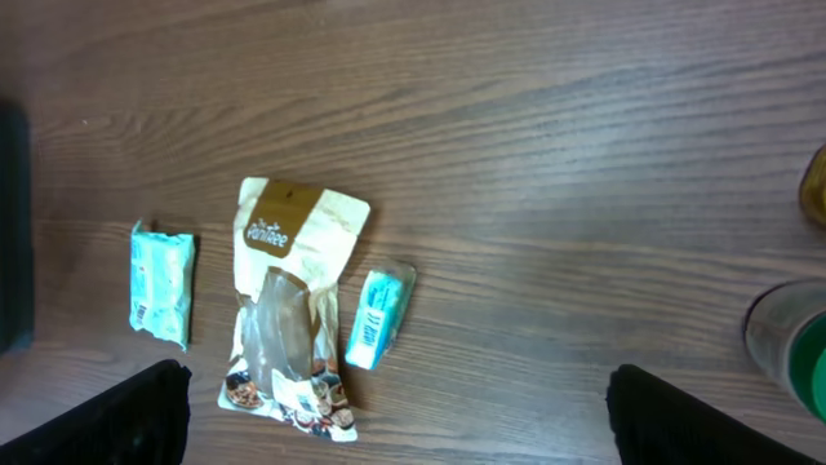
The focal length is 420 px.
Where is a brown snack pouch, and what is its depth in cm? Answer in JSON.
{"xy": [291, 304], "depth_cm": 33.9}
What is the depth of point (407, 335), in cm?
35.5
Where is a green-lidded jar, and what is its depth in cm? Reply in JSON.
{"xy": [794, 349], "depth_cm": 20.5}
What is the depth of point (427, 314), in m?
0.346
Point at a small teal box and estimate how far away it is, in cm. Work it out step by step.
Pixel: (378, 317)
Edges: (364, 368), (395, 263)
Size in the image = sqrt((395 - 364)**2 + (368 - 263)**2) = 109 px
Actual size ~ 8.2 cm
Distance from the camera = focal length * actual size / size in the image = 420 * 8.2 / 109 = 31.6 cm
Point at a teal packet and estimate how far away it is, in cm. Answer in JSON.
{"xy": [163, 282], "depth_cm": 42.9}
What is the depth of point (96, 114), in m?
0.485
